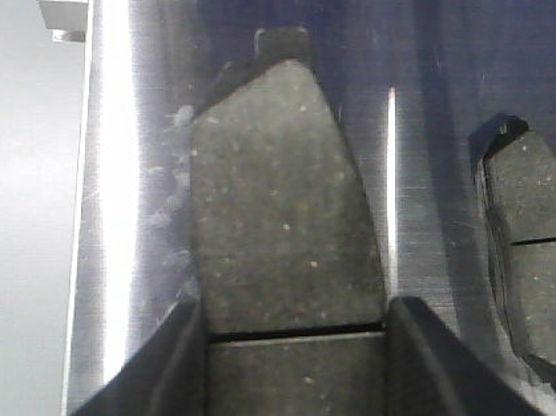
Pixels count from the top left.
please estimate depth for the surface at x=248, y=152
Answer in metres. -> 0.124 metres
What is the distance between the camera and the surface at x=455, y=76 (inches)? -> 11.9 inches
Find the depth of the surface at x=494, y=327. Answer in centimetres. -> 27.3 centimetres
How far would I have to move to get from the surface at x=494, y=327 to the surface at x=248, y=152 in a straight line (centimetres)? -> 18.7 centimetres
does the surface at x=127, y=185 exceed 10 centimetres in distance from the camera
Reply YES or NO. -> YES
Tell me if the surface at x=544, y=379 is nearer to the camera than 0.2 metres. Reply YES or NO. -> NO
